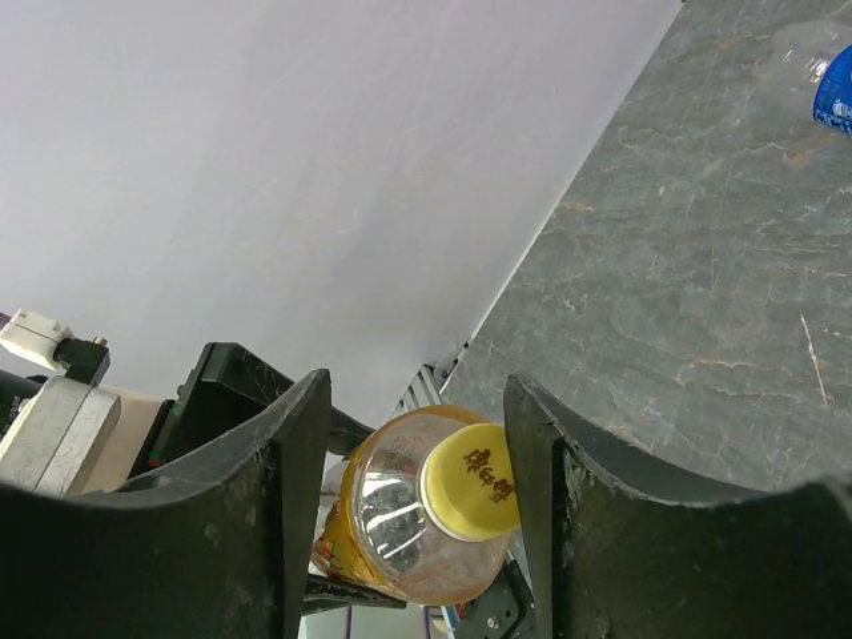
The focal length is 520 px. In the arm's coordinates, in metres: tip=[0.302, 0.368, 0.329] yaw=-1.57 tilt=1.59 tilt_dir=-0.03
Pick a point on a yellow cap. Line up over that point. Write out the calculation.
Yellow cap: pixel (466, 479)
Where the gripper would land: right of the picture
Error right in the picture ≈ 0.001 m
Error up in the picture ≈ -0.026 m
Picture right, in the arm's axes = (cos(yaw), sin(yaw)) = (cos(-1.57), sin(-1.57)) = (0.001, -1.000)
Picture up, in the arm's axes = (-sin(yaw), cos(yaw)) = (1.000, 0.001)
Move = error right * picture right + error up * picture up = 0.001 * (0.001, -1.000) + (-0.026) * (1.000, 0.001) = (-0.026, -0.001) m
Goal = tip + move = (0.302, 0.368) + (-0.026, -0.001) = (0.276, 0.367) m
Length of the move = sqrt((-0.026)^2 + (-0.001)^2) = 0.026 m
Lined up to begin with (within 0.02 m)? 0.026 >= 0.02, so no
